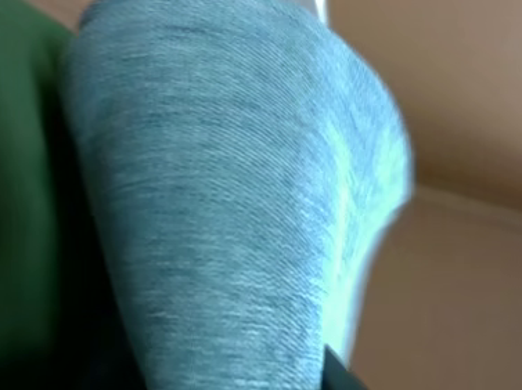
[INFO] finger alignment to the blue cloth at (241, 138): Right by 0.2 cm; up by 4.9 cm
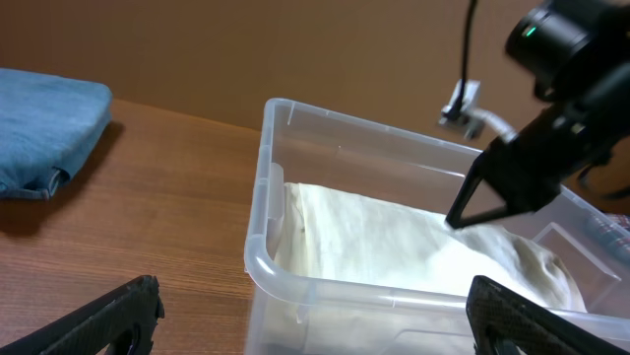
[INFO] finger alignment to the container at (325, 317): Right by 0.5 cm; down by 7.3 cm
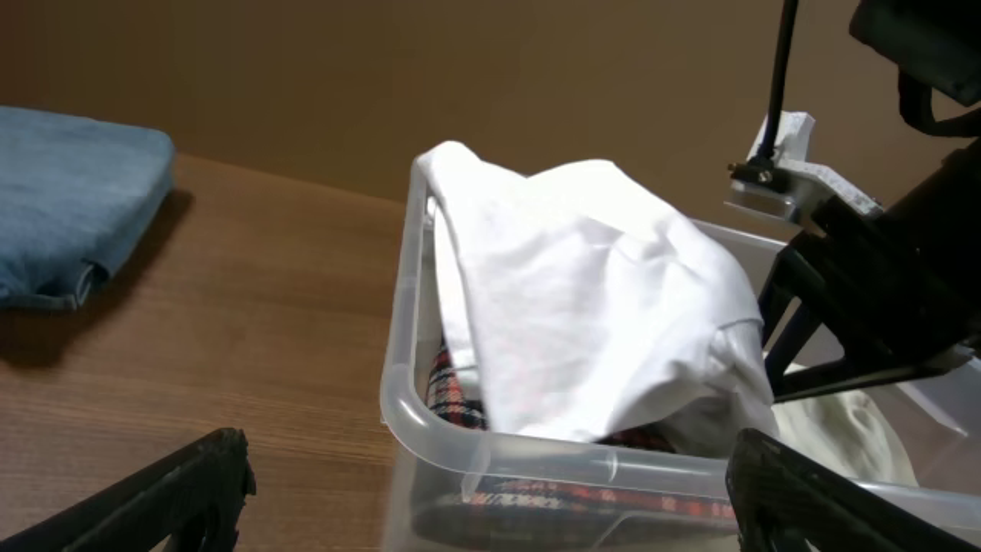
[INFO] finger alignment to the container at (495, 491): Right by 0.2 cm; down by 6.2 cm
